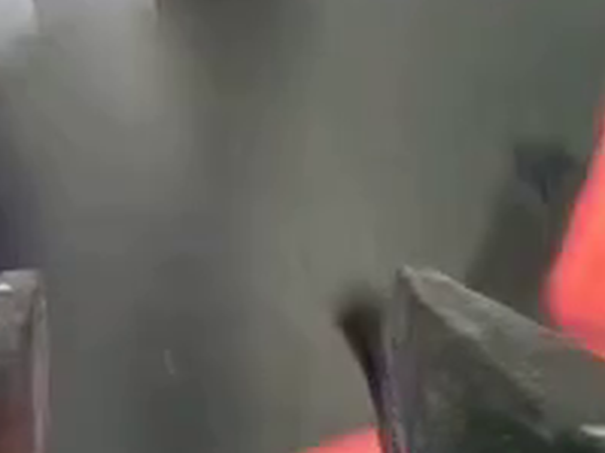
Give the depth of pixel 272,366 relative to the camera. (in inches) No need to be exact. About 11 inches.
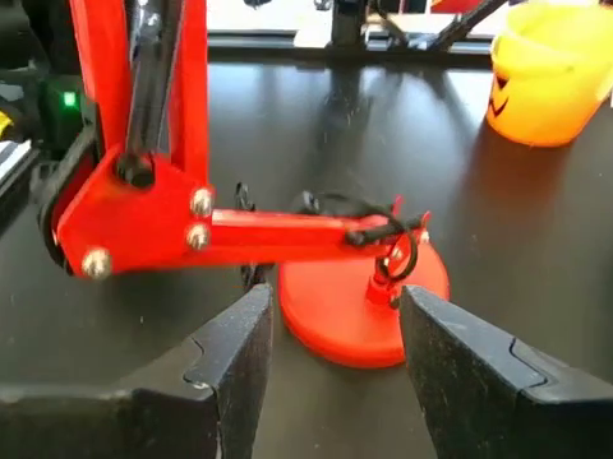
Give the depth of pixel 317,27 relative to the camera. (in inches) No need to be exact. About 28 inches.
